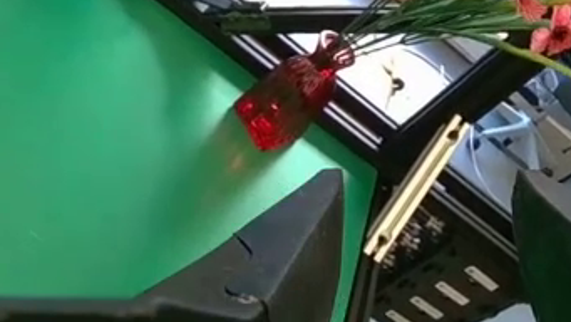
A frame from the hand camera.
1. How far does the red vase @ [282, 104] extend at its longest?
11.6 centimetres
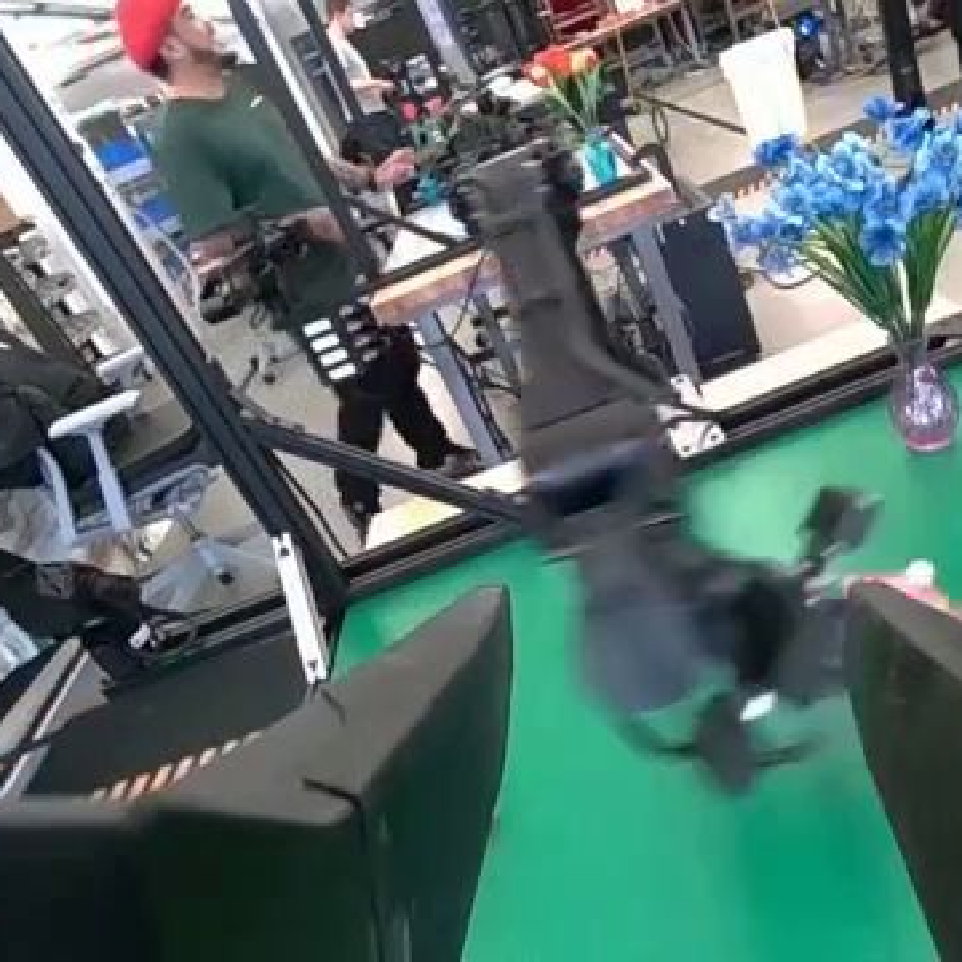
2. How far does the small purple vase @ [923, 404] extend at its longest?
9.2 centimetres
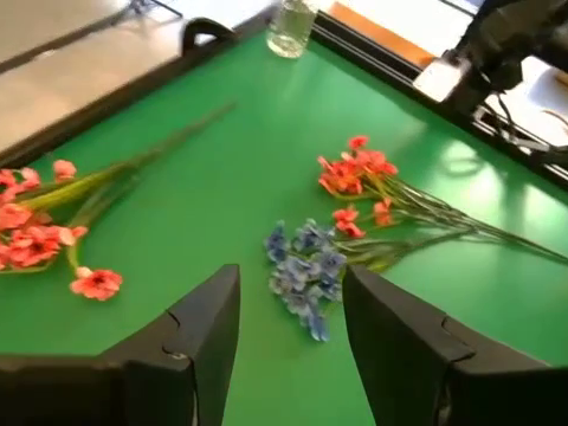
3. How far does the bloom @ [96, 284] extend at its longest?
3.8 centimetres
